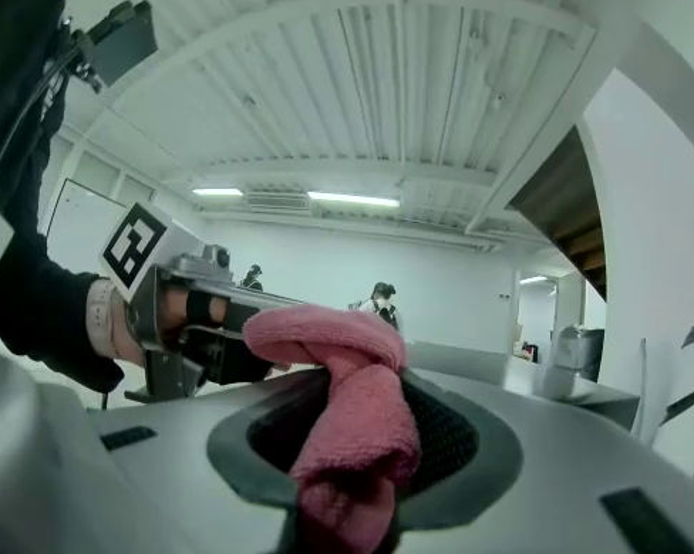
Where along the depth axis is the spot at (327, 303), counting from the camera?
A. 7.5 metres
B. 15.0 metres
C. 1.9 metres
D. 3.8 metres
=> D
Tell which is farther away: the spot at (373, 230) or the spot at (471, 87).
A. the spot at (373, 230)
B. the spot at (471, 87)
=> A
Could you figure out which of the spot at (268, 127) and the spot at (494, 148) is farther away?
A. the spot at (494, 148)
B. the spot at (268, 127)
=> B
Estimate how far from the lens the spot at (187, 141) is.
A. 6.4 metres
B. 3.9 metres
C. 2.4 metres
=> C
More than 2 metres between the camera and the spot at (455, 203)?
A. No
B. Yes
=> B
